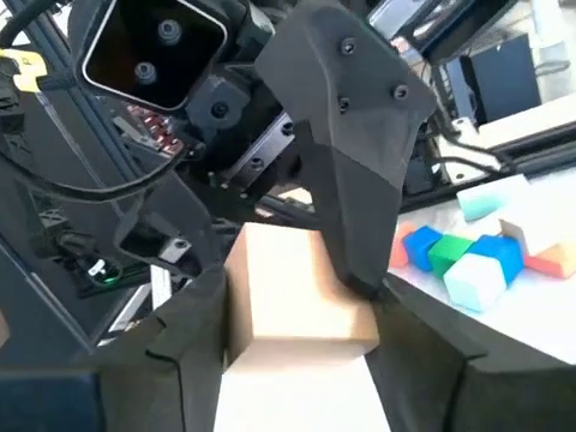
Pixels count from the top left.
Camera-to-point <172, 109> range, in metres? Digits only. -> 0.149
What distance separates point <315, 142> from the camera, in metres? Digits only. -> 0.110
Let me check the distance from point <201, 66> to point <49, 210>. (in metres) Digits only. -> 0.637
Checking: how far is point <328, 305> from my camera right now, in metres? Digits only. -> 0.091
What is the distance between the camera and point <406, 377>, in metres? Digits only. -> 0.079
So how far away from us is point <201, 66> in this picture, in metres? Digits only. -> 0.144
